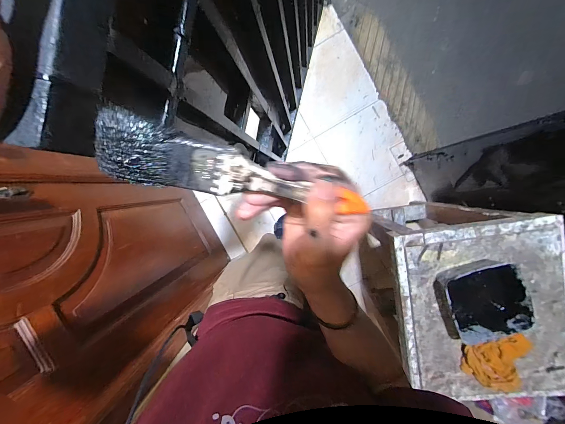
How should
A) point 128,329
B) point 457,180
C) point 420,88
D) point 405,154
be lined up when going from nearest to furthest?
point 128,329, point 457,180, point 405,154, point 420,88

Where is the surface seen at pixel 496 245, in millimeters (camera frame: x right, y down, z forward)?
(502, 78, 644)

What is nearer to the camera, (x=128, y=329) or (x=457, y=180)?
(x=128, y=329)

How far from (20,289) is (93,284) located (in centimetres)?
17.7

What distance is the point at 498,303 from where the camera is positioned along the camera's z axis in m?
0.619

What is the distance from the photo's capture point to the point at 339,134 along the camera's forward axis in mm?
1481

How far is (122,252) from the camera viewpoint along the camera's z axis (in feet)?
2.795

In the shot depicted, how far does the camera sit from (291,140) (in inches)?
59.97

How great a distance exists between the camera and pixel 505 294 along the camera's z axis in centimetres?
60.5

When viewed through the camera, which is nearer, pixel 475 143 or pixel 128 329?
pixel 128 329

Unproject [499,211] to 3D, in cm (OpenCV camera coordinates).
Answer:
(60.6, -0.1, 76.6)

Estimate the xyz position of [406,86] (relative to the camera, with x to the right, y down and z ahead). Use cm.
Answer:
(67.2, -67.9, 149.4)

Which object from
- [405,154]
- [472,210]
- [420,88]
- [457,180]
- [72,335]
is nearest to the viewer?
[72,335]

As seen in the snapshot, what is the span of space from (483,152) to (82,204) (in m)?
1.324

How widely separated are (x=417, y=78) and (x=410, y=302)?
151.4 centimetres

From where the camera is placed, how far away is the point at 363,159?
4.842 feet

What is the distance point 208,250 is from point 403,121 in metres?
1.218

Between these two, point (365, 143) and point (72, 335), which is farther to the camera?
point (365, 143)

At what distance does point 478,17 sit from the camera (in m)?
1.284

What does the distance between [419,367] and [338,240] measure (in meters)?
0.656

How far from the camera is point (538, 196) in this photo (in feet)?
2.456

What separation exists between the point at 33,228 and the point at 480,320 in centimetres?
105.2

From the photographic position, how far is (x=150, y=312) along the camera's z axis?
805 mm
